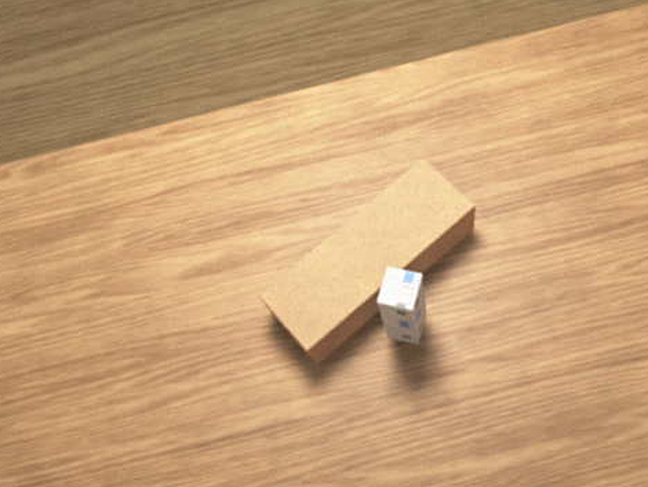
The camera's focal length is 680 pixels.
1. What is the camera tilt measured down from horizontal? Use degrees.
about 63 deg
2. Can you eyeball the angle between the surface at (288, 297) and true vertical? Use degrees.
about 90 deg
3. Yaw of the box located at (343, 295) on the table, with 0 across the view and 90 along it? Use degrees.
about 40 deg
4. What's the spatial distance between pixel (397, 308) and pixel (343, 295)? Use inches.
about 2.7 in
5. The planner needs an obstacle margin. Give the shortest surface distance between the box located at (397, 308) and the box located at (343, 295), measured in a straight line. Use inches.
about 0.3 in
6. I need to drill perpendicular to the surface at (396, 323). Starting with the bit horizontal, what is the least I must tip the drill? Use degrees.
about 0 deg
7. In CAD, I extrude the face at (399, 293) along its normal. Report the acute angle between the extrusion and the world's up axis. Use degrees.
about 0 deg
